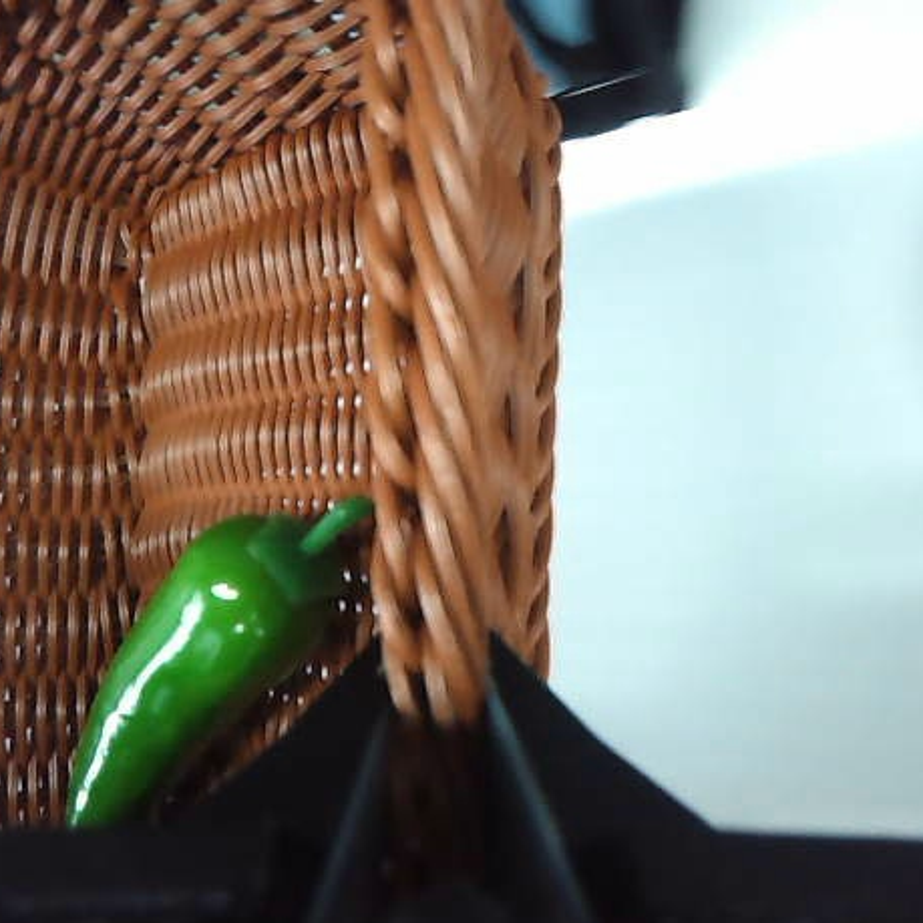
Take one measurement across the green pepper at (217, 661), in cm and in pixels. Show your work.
Physical span ≈ 3.1 cm
Opposite edges: (145, 607), (262, 695)
Span in pixels = √((262 − 145)² + (695 − 607)²) = 146 px
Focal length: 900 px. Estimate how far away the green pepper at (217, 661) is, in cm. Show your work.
Distance from the camera = focal length × physical span ÷ span in pixels = 900 × 3.1 ÷ 146 = 19.1 cm
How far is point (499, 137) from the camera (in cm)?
11.6
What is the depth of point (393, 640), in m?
0.107
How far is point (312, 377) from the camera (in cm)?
19.8
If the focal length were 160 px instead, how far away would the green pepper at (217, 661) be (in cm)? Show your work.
Distance from the camera = focal length × physical span ÷ span in pixels = 160 × 3.1 ÷ 146 = 3.4 cm
